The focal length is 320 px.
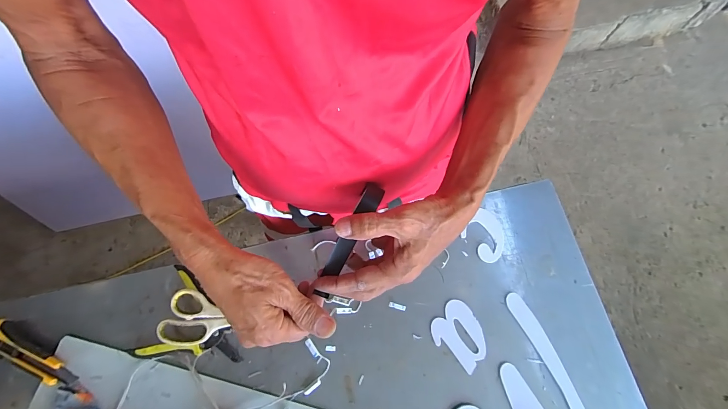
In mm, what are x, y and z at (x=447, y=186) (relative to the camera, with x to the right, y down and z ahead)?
(85, -18, 325)

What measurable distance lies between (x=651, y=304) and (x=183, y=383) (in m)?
1.54

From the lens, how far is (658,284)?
47.91 inches

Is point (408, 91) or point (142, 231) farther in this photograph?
point (142, 231)

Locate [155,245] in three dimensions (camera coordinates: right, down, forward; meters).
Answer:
(-0.821, 0.161, 1.260)

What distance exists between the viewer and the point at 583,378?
0.46m

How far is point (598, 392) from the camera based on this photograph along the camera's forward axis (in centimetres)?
45.8

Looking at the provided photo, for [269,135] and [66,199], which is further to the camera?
[66,199]

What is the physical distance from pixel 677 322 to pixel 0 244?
2606mm

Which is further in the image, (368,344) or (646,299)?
(646,299)

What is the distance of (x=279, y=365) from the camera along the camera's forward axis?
18.35 inches

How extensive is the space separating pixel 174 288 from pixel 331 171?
36.0 cm

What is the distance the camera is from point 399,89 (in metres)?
0.28

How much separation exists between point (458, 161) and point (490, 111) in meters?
0.06

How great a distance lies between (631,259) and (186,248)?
1577 mm

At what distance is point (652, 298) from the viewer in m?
1.21

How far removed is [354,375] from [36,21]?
50.1cm

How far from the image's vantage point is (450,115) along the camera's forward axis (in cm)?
34.1

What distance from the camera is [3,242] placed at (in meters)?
1.26

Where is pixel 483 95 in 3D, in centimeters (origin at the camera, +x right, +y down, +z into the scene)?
(12.4, -11.3, 33.3)

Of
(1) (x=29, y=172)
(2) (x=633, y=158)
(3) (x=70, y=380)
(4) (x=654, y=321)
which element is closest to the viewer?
(3) (x=70, y=380)

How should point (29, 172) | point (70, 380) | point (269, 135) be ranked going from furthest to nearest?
point (29, 172) → point (70, 380) → point (269, 135)

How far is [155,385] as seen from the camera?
0.45m
